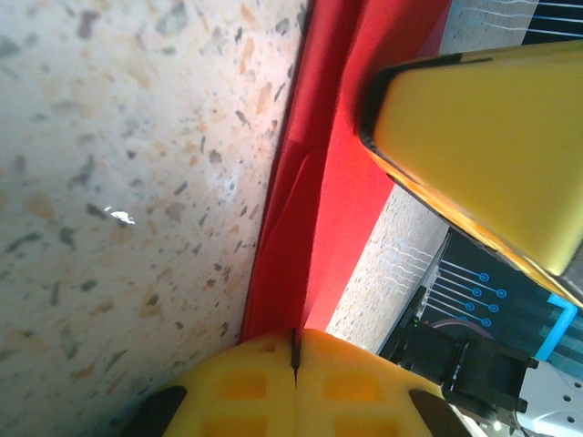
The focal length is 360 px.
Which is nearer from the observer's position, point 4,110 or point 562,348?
point 4,110

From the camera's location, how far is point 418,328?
44.6cm

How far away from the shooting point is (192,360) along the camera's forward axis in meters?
0.069

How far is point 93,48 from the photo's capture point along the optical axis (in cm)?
3.4

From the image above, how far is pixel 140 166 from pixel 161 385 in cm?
4.2

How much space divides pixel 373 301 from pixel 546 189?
0.180 m

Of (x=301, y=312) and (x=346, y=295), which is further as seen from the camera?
(x=346, y=295)

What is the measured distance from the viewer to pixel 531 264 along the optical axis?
0.063 meters

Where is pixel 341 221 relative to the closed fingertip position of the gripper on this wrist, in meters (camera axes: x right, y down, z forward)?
(0.013, -0.033, 0.008)

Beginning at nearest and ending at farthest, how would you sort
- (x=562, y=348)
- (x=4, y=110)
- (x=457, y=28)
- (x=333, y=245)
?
(x=4, y=110)
(x=333, y=245)
(x=457, y=28)
(x=562, y=348)

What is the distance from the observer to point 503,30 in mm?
277

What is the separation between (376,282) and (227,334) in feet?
0.487

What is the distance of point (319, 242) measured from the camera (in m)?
0.093

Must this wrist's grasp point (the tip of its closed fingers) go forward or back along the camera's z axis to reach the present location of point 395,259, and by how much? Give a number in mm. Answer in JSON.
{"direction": "forward", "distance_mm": 146}

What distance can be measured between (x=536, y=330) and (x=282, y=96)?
2.596 ft

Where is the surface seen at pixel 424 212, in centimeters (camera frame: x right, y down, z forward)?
(10.4, -0.4, 27.7)

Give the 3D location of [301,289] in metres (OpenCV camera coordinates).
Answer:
(0.002, 0.016, 0.081)

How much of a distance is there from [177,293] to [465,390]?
0.427m

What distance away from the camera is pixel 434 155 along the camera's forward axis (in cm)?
6.3

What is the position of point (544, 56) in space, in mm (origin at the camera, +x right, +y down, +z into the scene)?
(39, -25, 54)

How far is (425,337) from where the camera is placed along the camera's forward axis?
0.436 meters

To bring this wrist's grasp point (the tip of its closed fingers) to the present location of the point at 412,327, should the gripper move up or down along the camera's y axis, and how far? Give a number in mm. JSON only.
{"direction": "down", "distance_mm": 104}

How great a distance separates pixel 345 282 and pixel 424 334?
1.169ft

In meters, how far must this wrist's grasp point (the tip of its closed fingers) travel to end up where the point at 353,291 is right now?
0.079

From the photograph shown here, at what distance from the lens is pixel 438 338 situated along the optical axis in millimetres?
433

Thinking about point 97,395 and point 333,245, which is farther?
point 333,245

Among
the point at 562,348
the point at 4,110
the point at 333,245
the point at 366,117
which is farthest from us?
the point at 562,348
